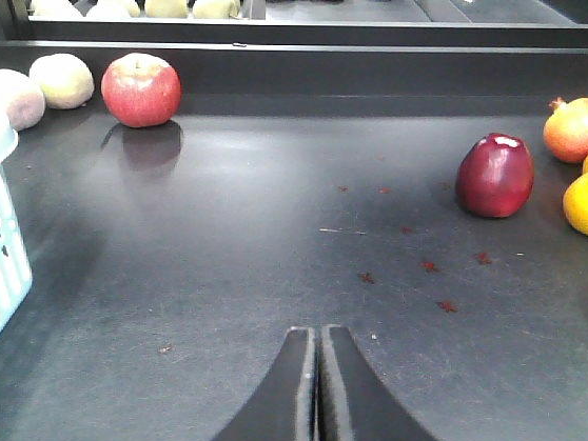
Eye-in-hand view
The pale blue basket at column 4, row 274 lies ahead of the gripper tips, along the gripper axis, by 10 in.
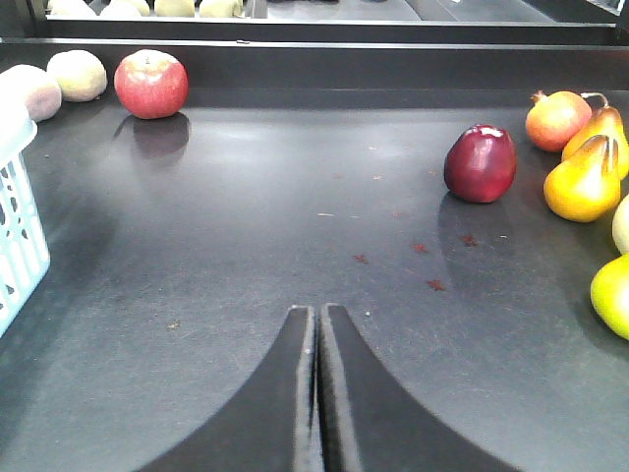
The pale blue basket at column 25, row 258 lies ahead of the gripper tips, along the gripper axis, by 11 in.
